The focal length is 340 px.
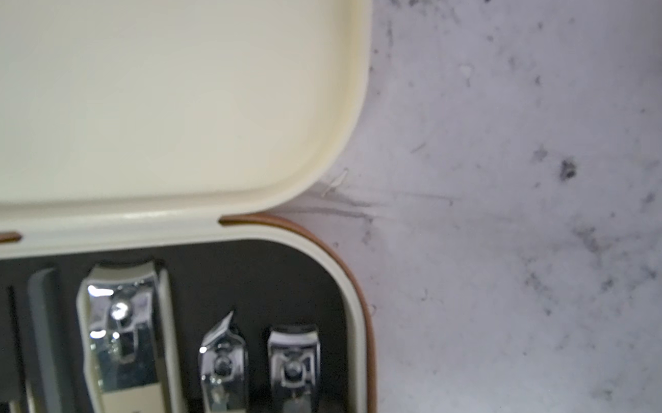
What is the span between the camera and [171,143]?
0.069 metres

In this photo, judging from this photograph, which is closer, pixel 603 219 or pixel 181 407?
pixel 181 407

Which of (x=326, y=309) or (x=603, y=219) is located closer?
(x=326, y=309)

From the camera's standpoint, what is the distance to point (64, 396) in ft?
0.234

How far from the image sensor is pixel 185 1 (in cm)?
6.4

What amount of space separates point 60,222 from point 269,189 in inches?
1.73

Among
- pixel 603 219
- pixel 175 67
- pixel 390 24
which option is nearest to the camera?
pixel 175 67

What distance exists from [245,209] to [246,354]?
34 mm

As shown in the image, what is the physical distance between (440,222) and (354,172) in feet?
0.096

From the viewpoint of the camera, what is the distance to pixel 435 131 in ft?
0.331

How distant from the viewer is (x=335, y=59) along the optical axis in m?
0.069

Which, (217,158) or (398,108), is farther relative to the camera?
(398,108)

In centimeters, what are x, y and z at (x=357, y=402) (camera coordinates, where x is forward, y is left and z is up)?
(8.6, -0.6, -4.6)

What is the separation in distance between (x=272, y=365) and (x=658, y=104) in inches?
5.21

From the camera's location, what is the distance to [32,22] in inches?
2.35

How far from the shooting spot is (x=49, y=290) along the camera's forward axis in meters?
0.069

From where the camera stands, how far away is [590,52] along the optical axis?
109 mm

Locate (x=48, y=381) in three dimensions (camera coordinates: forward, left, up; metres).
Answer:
(0.070, 0.065, -0.038)

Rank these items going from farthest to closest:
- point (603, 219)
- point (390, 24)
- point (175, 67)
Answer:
1. point (603, 219)
2. point (390, 24)
3. point (175, 67)

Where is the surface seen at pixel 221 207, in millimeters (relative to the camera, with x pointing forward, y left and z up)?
(73, 24, 0)

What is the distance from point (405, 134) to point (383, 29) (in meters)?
0.026

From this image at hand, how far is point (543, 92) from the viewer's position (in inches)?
4.21
